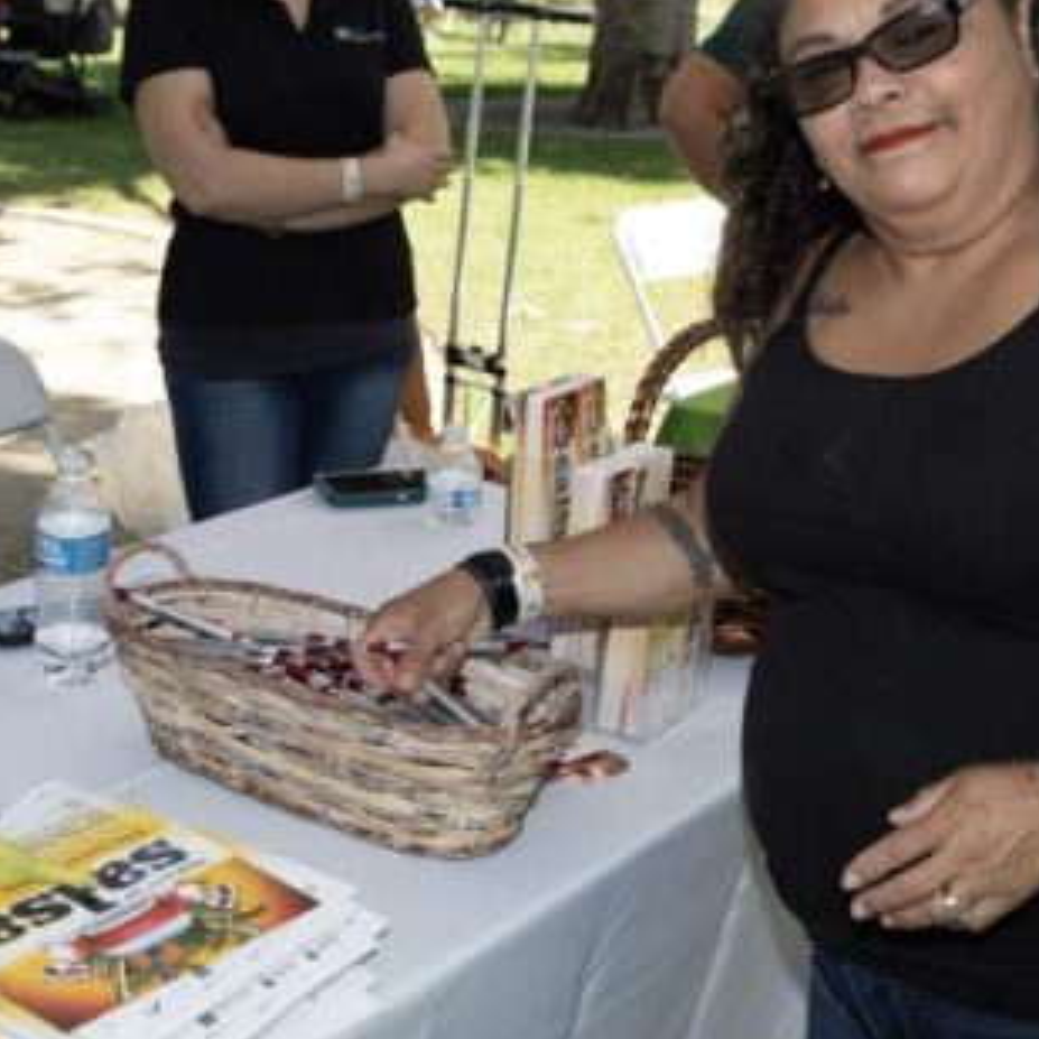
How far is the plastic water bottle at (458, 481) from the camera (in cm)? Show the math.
Endpoints: (454, 426), (454, 525)
Physical size ≈ 14.2 cm
Size in pixels = 525 - 426 = 99 px
Focal length ≈ 1820 px
Distance from the camera = focal length * physical size / size in pixels = 1820 * 14.2 / 99 = 261.1 cm
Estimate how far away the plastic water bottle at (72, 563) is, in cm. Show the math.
Endpoints: (74, 445), (74, 684)
Physical size ≈ 27.4 cm
Size in pixels = 684 - 445 = 239 px
Distance from the camera = focal length * physical size / size in pixels = 1820 * 27.4 / 239 = 208.7 cm
